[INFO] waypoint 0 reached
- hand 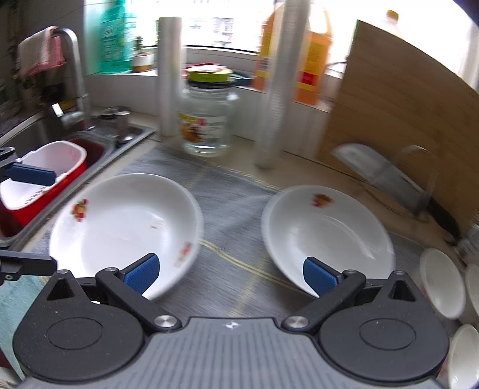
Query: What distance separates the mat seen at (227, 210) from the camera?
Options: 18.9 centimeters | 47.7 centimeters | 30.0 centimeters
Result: 30.0 centimeters
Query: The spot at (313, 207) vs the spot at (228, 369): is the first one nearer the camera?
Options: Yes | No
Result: No
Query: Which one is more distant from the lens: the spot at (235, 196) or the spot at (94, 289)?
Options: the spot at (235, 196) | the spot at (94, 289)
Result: the spot at (235, 196)
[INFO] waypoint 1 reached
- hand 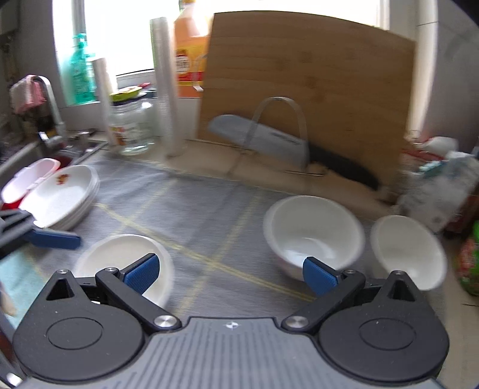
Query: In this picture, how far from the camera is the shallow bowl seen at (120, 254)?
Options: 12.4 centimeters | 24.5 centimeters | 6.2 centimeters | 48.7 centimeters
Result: 24.5 centimeters
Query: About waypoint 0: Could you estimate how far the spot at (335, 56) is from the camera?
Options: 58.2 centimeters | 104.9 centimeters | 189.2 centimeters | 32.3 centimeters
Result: 32.3 centimeters
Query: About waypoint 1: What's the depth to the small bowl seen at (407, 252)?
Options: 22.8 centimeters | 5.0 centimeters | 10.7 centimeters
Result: 22.8 centimeters
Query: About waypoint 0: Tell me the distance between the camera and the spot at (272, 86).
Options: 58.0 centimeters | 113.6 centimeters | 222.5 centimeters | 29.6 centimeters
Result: 29.6 centimeters
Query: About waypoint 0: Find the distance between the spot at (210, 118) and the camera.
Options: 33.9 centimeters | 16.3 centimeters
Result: 33.9 centimeters
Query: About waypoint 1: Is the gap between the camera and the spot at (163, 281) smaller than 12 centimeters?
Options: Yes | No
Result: No
